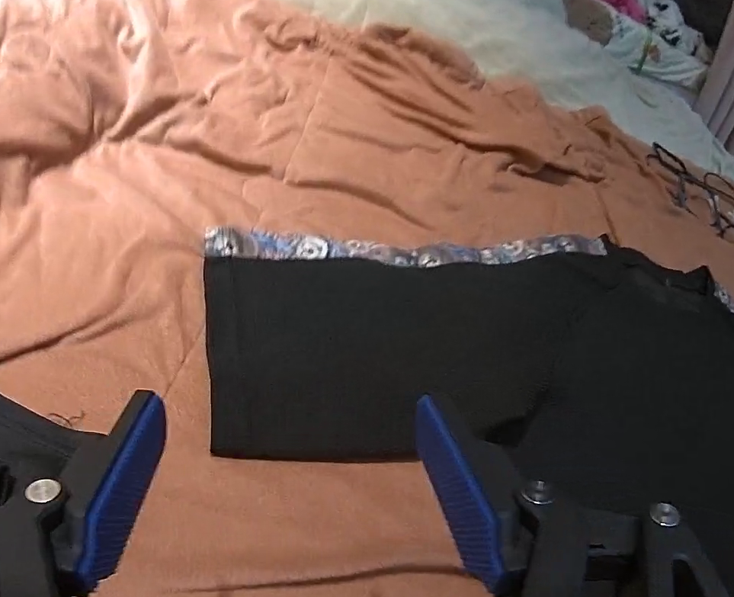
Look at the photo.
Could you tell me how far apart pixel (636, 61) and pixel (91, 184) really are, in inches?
62.3 inches
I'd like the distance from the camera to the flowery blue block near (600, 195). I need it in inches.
This photo doesn't show any flowery blue block.
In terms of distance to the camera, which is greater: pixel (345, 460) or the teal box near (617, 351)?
I can't see the teal box here.
